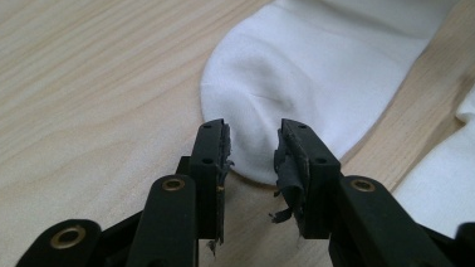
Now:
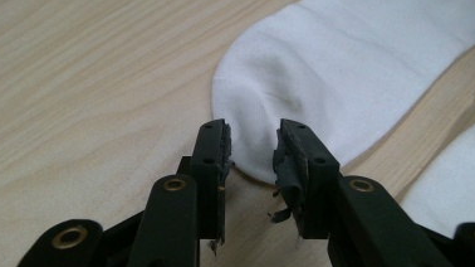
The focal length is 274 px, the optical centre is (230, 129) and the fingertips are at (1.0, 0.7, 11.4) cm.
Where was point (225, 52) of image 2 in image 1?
[209, 57]
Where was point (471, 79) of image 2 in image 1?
[448, 90]
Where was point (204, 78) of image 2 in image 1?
[188, 85]
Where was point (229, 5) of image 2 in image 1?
[207, 12]
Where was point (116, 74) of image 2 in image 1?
[95, 82]
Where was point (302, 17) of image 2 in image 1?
[279, 16]
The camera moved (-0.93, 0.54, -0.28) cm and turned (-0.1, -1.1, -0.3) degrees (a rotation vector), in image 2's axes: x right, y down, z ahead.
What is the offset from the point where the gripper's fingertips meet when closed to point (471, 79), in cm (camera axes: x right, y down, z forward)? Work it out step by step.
In image 1: (448, 90)
Lens distortion: small
With the camera's turn undone = (448, 90) rotated by (0.1, 1.1, 0.3) degrees = (457, 90)
Disparity in x = 457 - 471 = -14 px
Pixels from centre = 457 - 230 = 227 px
Depth = (focal length * move right - pixels from centre * move ahead) / disparity = (274 * (-0.93) - 227 * (-0.28)) / (-14) = (-254.82 - (-63.56)) / (-14) = -191.26 / (-14) = 13.7 cm
Right of the camera = (x - centre x) * depth / focal length = (471 - 230) * 13.7 / 274 = 12.0 cm
Down from the camera = (y - centre y) * depth / focal length = (79 - 129) * 13.7 / 274 = -2.5 cm
Offset = (right, down, depth) - fingertips = (12.0, -2.5, 13.7) - (1.0, 0.7, 11.4) = (11.0, -3.2, 2.3) cm
Between the fingers? no
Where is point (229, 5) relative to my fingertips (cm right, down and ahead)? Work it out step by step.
In image 1: (207, 12)
Lens distortion: small
With the camera's turn undone = (207, 12) rotated by (0.1, 1.1, 0.3) degrees = (213, 11)
Disparity in x = 213 - 229 = -16 px
Pixels from centre = 213 - 230 = -17 px
Depth = (focal length * move right - pixels from centre * move ahead) / disparity = (274 * (-0.93) - (-17) * (-0.28)) / (-16) = (-254.82 - 4.76) / (-16) = -259.58 / (-16) = 16.2 cm
Right of the camera = (x - centre x) * depth / focal length = (229 - 230) * 16.2 / 274 = -0.1 cm
Down from the camera = (y - centre y) * depth / focal length = (5 - 129) * 16.2 / 274 = -7.3 cm
Offset = (right, down, depth) - fingertips = (-0.1, -7.3, 16.2) - (1.0, 0.7, 11.4) = (-1.1, -8.0, 4.8) cm
Between the fingers? no
